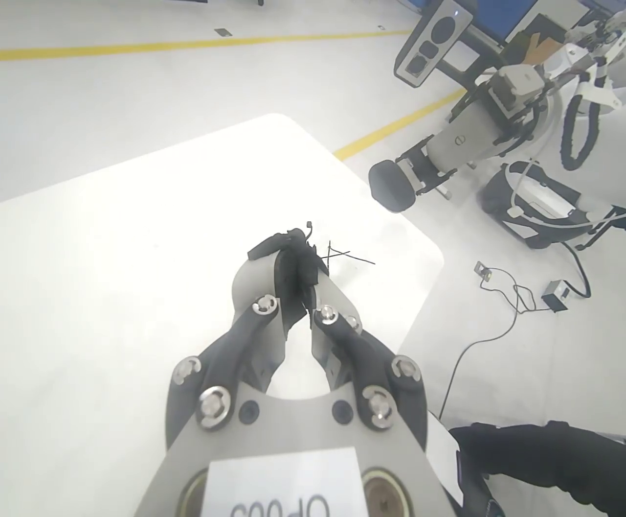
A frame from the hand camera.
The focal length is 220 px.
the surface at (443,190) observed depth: 1823 millimeters.
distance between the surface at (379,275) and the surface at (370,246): 71 millimeters.
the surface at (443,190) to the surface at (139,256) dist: 2144 millimeters.
